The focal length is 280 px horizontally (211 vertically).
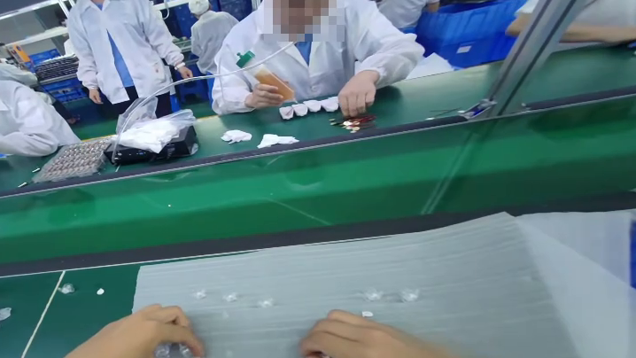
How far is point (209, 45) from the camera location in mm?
2514

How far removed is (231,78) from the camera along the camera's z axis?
0.96 meters

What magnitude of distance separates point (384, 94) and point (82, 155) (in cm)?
98.1

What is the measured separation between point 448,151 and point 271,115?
490 millimetres

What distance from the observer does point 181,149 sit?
2.228ft

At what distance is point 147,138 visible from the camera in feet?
2.12

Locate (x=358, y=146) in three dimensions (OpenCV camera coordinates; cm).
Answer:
(10.8, -12.8, 97.5)

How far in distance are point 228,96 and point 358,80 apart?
1.232ft

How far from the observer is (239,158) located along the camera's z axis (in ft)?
2.20

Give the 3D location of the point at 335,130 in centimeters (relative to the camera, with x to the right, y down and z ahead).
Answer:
(3.4, -16.3, 79.9)

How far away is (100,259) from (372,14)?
3.583 ft

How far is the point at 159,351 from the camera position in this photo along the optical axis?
10.38 inches

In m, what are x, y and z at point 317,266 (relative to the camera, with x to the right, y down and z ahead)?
(0.001, 0.156, 0.392)

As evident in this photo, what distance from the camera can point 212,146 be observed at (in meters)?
0.76

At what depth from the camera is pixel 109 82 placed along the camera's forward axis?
1.36 metres

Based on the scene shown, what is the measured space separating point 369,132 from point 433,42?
2578 millimetres

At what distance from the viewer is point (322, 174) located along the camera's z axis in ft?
4.05
